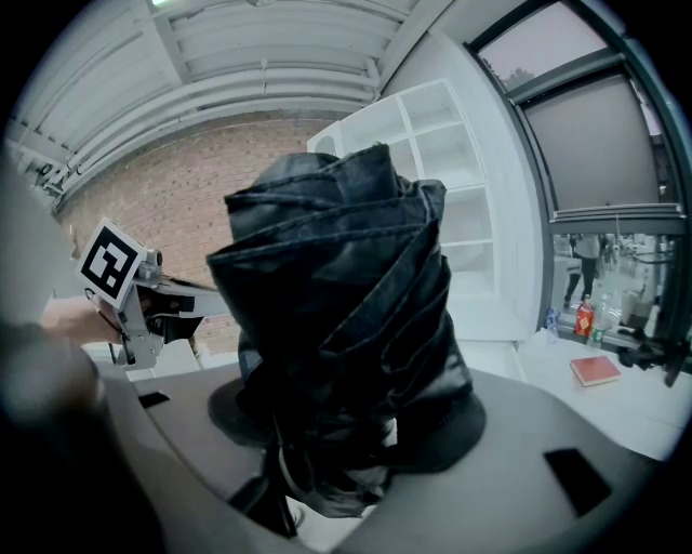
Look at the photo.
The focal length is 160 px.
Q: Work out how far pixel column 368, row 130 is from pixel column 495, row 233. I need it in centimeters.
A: 102.8 cm
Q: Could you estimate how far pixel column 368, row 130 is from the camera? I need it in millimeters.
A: 913 mm
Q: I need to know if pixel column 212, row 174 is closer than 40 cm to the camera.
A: No
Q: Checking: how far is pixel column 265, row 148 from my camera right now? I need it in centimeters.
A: 111.3 cm
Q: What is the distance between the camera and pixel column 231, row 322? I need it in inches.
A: 46.0 in
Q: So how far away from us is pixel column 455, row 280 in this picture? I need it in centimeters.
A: 85.7 cm
